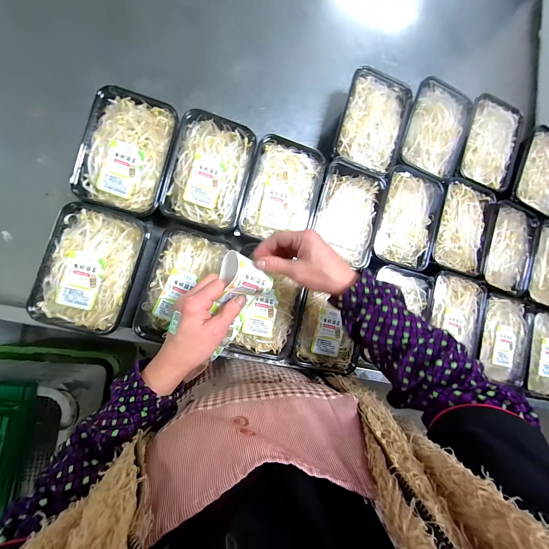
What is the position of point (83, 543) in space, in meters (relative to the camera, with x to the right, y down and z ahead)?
(-0.116, 0.164, 0.155)

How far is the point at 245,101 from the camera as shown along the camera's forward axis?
19.54 inches

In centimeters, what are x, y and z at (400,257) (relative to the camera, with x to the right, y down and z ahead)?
(23.5, -3.2, 47.4)

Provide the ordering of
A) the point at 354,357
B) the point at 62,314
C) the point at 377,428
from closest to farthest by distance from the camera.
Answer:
1. the point at 377,428
2. the point at 62,314
3. the point at 354,357

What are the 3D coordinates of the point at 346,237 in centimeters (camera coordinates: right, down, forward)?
(12.9, -6.7, 45.5)

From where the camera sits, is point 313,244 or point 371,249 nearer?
point 313,244

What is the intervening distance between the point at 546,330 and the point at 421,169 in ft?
1.433

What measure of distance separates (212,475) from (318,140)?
0.536 meters

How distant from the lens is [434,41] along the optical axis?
678 millimetres

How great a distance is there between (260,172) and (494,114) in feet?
1.574

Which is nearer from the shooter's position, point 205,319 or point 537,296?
point 205,319

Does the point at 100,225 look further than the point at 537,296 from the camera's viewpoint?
No

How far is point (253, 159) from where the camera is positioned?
426mm

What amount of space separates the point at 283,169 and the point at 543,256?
0.568m

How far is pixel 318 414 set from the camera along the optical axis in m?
0.249

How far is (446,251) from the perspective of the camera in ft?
1.609

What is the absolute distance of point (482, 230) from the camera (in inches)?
19.74

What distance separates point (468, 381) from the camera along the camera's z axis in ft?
0.921

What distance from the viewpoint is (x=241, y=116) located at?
0.492 metres

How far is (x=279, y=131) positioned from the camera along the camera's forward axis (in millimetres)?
500

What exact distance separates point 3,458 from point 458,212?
1016 millimetres

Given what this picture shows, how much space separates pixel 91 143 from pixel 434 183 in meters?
0.583

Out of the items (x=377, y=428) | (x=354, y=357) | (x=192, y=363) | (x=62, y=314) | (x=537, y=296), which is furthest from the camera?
(x=537, y=296)
